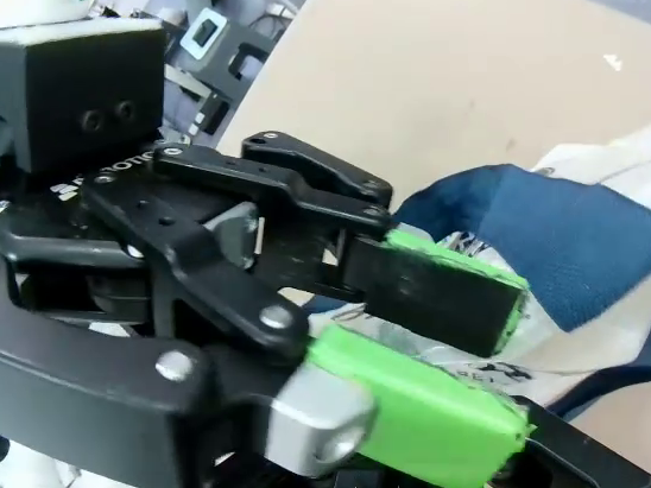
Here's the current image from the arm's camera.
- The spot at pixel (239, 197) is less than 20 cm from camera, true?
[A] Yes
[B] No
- A
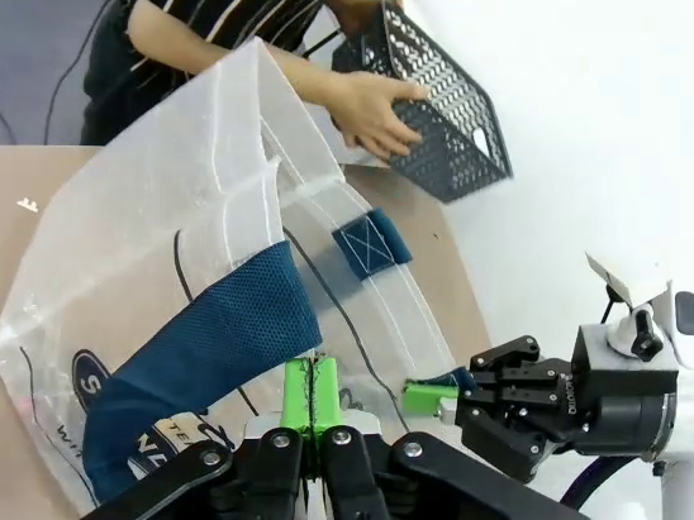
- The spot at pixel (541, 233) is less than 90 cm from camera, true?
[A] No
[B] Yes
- A
